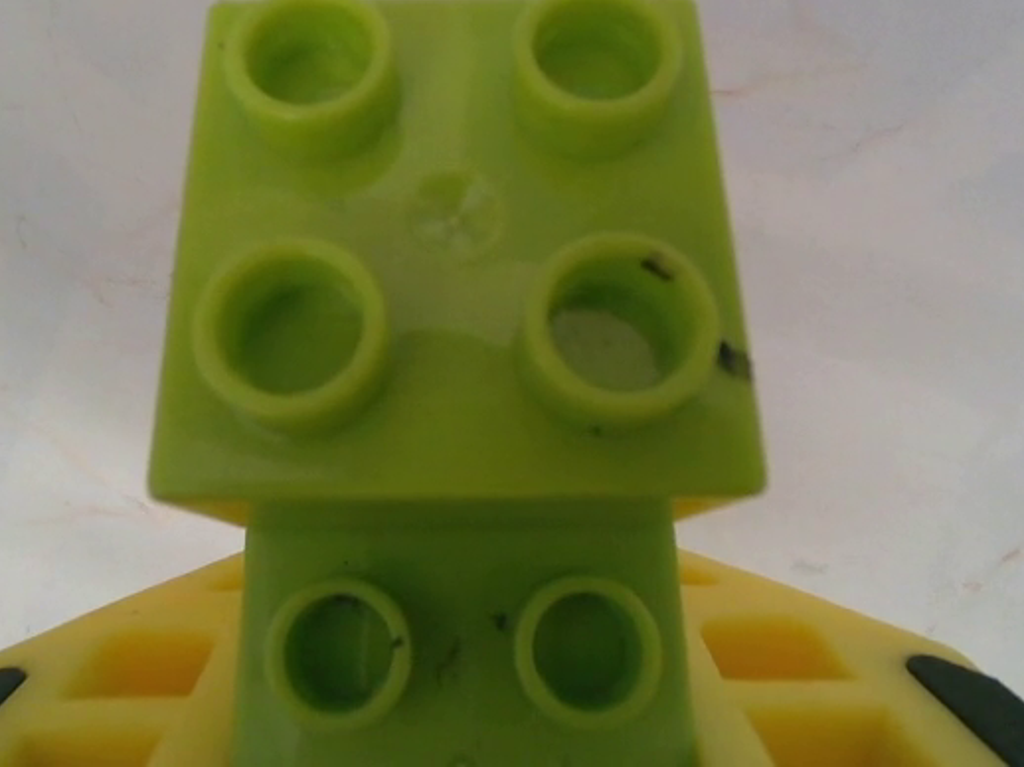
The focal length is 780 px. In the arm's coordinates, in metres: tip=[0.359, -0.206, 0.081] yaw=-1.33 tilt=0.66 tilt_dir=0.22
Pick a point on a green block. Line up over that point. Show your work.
Green block: at (422, 633)
Going straight down, the gripper lands at: (464, 580)
Offset right in the picture ≈ -0.004 m
Offset up in the picture ≈ 0.002 m
Picture right, in the arm's axes = (cos(yaw), sin(yaw)) = (cos(-1.33), sin(-1.33)) = (0.238, -0.971)
Picture up, in the arm's axes = (-sin(yaw), cos(yaw)) = (0.971, 0.238)
Move = offset right * picture right + offset up * picture up = -0.004 * (0.238, -0.971) + 0.002 * (0.971, 0.238) = (0.001, 0.004) m
Goal = tip + move = (0.359, -0.206) + (0.001, 0.004) = (0.360, -0.202) m
Distance to move = sqrt(0.001^2 + 0.004^2) = 0.004 m
Lined up already (within 0.02 m)? 0.004 < 0.02, so yes
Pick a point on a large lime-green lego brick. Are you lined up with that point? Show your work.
Large lime-green lego brick: at (457, 208)
Going straight down, the gripper lands at: (464, 580)
Offset right in the picture ≈ 0.000 m
Offset up in the picture ≈ 0.032 m
Picture right, in the arm's axes = (cos(yaw), sin(yaw)) = (cos(-1.33), sin(-1.33)) = (0.238, -0.971)
Picture up, in the arm's axes = (-sin(yaw), cos(yaw)) = (0.971, 0.238)
Move = offset right * picture right + offset up * picture up = 0.000 * (0.238, -0.971) + 0.032 * (0.971, 0.238) = (0.031, 0.008) m
Goal = tip + move = (0.359, -0.206) + (0.031, 0.008) = (0.390, -0.198) m
Distance to move = sqrt(0.031^2 + 0.008^2) = 0.032 m
Lined up (within 0.02 m)? 0.032 >= 0.02, so no
